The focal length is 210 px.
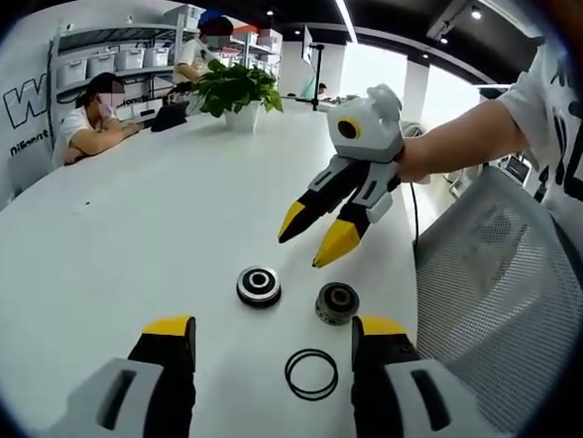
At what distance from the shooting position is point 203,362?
134mm

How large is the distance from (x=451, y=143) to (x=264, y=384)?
35.7cm

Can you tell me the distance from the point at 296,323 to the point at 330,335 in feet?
0.113

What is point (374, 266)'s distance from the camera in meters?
0.254

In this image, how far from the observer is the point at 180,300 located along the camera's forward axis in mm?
180

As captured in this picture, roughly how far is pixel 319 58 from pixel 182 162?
6.308ft

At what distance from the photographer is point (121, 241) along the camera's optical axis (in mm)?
226

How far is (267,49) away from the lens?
309.6cm

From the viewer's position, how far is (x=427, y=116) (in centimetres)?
391.7

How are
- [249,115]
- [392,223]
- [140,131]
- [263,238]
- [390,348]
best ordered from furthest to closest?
[140,131] → [249,115] → [392,223] → [263,238] → [390,348]

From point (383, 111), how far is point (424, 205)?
2.243 meters

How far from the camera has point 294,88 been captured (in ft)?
14.934

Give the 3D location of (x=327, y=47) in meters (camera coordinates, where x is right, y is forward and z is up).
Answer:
(0.980, 4.012, 4.412)

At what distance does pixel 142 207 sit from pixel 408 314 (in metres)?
0.426

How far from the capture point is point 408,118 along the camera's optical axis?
4.199 m

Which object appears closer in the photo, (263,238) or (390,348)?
(390,348)

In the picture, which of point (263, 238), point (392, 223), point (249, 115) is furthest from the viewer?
point (249, 115)

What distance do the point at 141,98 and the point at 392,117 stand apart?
3076mm

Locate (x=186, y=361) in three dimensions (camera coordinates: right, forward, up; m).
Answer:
(-0.046, 0.069, -0.063)

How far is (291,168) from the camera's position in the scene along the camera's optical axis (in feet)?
1.594

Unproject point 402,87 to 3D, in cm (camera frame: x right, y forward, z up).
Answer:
(273.6, 389.1, 320.9)

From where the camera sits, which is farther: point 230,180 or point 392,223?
point 230,180

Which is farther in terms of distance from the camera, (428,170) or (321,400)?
(428,170)
